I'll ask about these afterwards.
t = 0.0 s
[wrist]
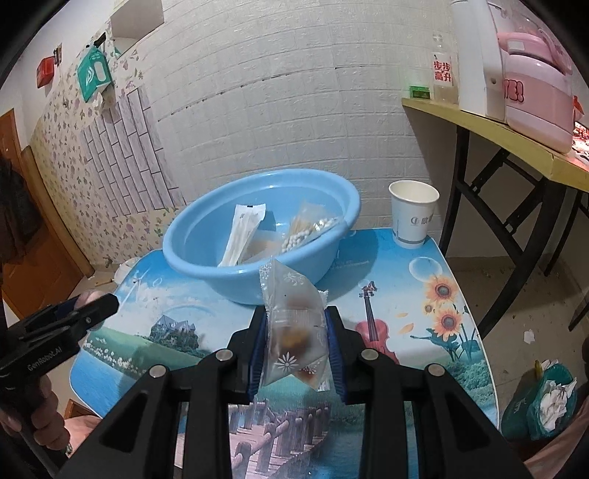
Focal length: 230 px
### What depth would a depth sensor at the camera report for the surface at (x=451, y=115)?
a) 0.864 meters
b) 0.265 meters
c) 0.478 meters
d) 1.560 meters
b

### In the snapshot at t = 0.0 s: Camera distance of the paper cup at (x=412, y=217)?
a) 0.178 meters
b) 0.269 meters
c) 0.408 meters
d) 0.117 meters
b

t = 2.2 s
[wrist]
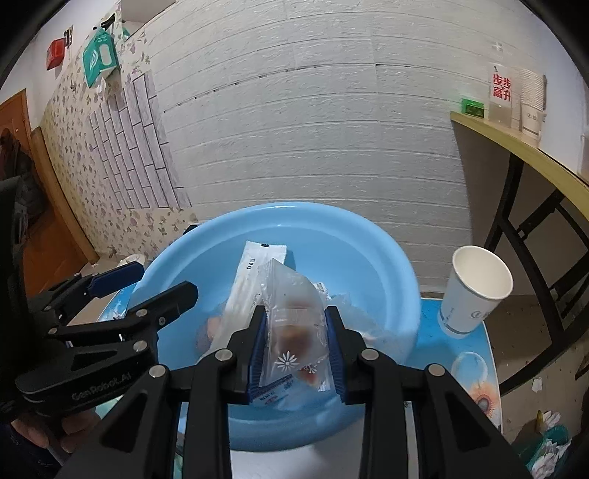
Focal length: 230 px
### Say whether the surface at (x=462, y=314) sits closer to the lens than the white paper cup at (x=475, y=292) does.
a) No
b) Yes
a

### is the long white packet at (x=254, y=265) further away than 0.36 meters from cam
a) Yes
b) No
b

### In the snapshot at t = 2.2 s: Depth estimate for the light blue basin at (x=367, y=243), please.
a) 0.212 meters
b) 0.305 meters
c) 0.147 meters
a

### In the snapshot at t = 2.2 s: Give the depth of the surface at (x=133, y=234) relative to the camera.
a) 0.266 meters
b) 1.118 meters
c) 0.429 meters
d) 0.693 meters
b

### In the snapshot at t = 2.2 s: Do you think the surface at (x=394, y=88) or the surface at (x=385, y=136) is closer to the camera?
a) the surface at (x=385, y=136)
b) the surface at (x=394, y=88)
b

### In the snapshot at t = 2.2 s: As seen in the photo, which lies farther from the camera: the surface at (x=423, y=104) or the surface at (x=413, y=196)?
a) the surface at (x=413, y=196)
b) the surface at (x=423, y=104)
a

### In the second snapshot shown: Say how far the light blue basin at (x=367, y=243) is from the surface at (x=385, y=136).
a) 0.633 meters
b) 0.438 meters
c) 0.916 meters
b

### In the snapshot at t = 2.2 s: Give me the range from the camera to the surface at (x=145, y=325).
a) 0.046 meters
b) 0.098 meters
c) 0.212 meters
b

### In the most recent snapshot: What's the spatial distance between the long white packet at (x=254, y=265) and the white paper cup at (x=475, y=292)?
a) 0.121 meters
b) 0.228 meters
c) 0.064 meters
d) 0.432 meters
b

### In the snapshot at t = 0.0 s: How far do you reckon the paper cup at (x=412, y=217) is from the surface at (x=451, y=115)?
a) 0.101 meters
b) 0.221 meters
b

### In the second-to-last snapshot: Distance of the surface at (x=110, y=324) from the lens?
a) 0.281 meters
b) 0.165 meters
a

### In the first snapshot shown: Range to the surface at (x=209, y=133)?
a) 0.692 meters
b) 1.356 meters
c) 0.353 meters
a

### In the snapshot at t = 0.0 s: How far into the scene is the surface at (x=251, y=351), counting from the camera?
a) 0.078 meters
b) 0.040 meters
a

